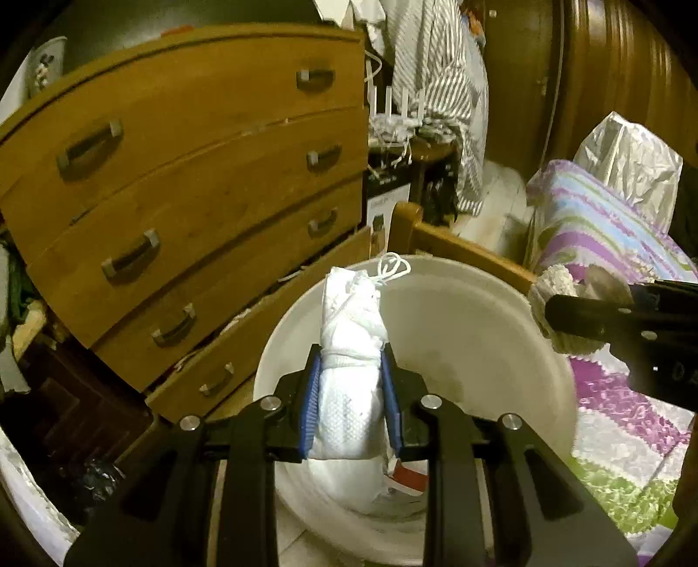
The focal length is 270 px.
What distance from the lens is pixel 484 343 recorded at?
25.1cm

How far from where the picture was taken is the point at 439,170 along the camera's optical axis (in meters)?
0.965

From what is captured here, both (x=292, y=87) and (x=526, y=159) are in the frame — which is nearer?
(x=292, y=87)

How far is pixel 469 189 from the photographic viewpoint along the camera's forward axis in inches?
46.93

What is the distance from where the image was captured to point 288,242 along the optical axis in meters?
0.602

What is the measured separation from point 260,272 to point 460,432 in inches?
22.25

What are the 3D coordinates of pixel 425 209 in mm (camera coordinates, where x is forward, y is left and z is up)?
(1015, -293, 324)

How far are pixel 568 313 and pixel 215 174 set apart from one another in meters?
0.464

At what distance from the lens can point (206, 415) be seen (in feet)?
1.900

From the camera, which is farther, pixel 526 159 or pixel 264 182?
pixel 526 159

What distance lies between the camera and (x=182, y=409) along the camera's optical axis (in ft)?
1.608

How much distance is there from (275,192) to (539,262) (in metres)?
0.528

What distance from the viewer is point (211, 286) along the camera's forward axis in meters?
0.474

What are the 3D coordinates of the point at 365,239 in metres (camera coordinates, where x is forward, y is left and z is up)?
(0.847, -0.041, 0.163)

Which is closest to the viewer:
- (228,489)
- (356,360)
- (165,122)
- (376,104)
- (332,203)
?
(228,489)

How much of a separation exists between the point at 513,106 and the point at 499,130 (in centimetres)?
29.3

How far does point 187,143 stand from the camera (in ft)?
0.984

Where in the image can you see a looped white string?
(391, 265)
